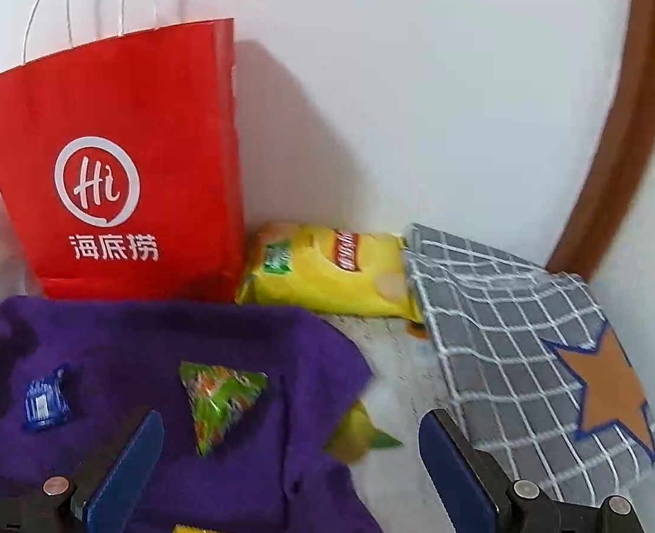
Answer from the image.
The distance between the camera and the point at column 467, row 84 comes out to 34 cm.
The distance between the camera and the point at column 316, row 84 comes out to 33 cm.
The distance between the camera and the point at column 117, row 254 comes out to 29 cm.
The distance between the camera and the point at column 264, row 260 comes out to 35 cm.
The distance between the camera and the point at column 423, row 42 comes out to 31 cm.
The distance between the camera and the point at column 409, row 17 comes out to 29 cm.
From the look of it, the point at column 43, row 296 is 34 cm from the camera.
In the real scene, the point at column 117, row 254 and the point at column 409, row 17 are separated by 35 cm, point to point.
